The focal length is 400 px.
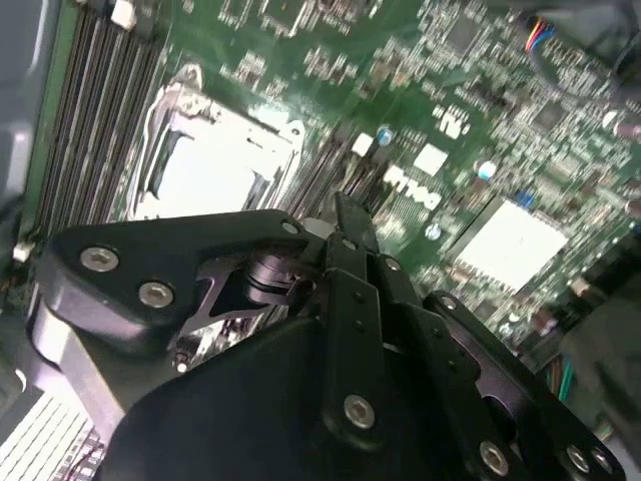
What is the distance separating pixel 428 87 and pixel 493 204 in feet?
0.231

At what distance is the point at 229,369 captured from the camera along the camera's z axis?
6.7 centimetres

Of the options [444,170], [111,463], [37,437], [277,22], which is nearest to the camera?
[111,463]

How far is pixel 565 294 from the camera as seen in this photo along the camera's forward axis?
237 millimetres

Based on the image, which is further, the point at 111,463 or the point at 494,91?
the point at 494,91

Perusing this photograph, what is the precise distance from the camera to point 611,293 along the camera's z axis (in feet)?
0.695

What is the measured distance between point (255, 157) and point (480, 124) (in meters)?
0.112

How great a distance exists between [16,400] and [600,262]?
1.150 feet

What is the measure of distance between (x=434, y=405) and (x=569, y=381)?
0.200m

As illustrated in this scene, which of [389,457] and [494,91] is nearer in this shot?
[389,457]

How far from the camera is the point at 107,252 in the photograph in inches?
2.89

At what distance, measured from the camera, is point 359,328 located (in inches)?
3.30

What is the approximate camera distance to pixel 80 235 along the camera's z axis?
7.3 centimetres

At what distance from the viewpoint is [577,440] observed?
0.085 meters

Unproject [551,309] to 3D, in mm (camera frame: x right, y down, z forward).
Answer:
(142, 44, 240)

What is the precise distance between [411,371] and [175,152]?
0.163 m

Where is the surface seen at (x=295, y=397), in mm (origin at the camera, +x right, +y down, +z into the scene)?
(-4, 27, 68)

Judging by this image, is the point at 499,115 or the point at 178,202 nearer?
the point at 499,115

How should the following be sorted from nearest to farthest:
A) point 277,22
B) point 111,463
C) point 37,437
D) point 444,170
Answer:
point 111,463, point 277,22, point 444,170, point 37,437

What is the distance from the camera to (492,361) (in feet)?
0.337

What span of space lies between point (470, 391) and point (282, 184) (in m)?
0.151

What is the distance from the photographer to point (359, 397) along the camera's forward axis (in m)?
0.066

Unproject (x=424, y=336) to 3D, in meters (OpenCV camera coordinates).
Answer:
(0.024, 0.023, 0.092)
